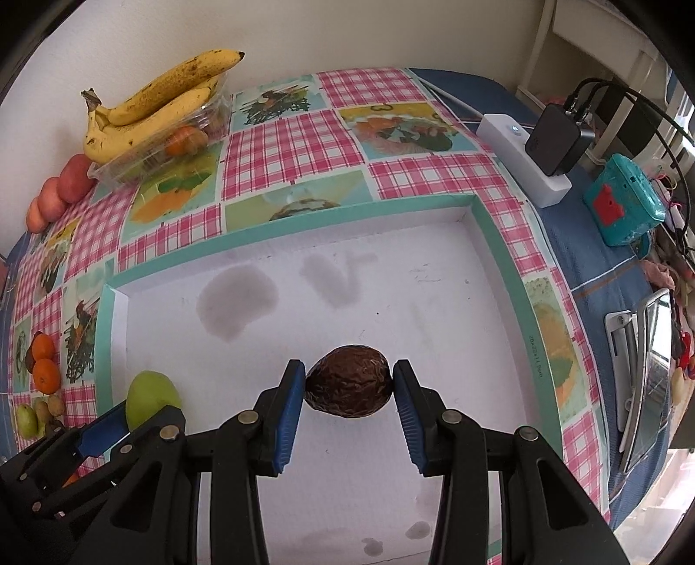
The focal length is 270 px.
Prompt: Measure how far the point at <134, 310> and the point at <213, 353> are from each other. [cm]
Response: Approx. 9 centimetres.

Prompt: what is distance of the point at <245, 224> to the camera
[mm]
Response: Approx. 182 millimetres.

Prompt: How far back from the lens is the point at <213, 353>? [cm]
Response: Approx. 15 centimetres.

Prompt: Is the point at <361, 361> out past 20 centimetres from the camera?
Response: No.

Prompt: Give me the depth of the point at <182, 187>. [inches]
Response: Approx. 8 inches.

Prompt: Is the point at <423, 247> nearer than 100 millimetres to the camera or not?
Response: No.

